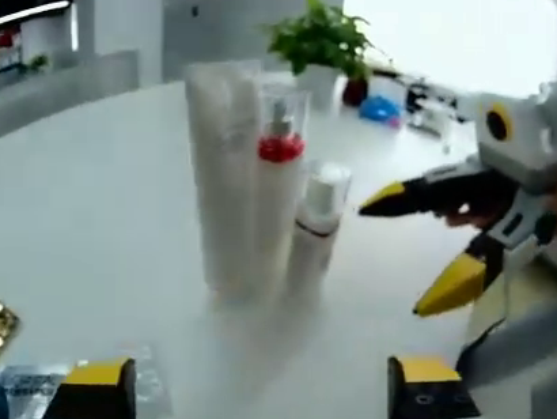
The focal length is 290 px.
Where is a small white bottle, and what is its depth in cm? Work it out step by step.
Location: (322, 206)
Edge pixels: (293, 224), (336, 235)
Span in pixels = √((336 − 293)² + (235 − 224)²) = 44 px
Actual span ≈ 3.1 cm
Distance = focal length × actual span ÷ span in pixels = 290 × 3.1 ÷ 44 = 20.4 cm
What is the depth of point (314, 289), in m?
0.263
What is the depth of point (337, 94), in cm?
91.3
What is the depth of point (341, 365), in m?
0.204
